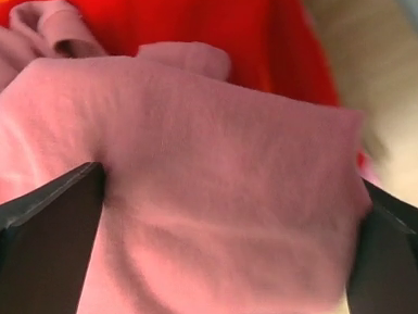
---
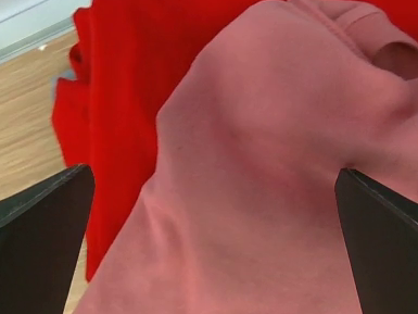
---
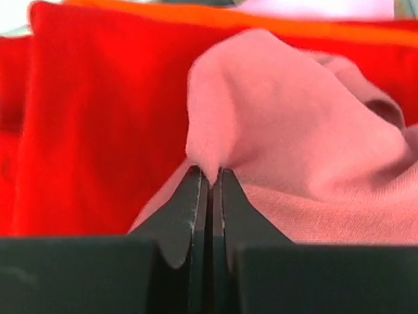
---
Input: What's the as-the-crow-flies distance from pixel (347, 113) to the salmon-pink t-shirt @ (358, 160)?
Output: 1.9cm
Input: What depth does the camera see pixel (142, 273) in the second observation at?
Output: 18.6cm
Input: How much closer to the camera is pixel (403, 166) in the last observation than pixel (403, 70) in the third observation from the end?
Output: 10.3cm
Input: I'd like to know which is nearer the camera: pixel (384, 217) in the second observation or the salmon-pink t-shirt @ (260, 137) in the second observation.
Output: Pixel (384, 217) in the second observation
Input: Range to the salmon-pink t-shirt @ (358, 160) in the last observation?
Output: 15.0cm
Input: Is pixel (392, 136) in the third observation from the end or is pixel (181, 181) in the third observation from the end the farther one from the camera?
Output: Pixel (392, 136) in the third observation from the end
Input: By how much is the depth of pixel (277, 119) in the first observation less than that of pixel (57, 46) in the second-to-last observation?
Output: 21.9cm
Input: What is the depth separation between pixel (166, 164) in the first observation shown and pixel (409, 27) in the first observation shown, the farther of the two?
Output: 11.5cm
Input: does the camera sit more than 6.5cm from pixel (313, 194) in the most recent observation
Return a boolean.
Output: True
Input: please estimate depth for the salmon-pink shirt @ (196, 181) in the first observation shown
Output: 12.8cm
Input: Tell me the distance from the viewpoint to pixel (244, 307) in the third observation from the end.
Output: 12.8cm
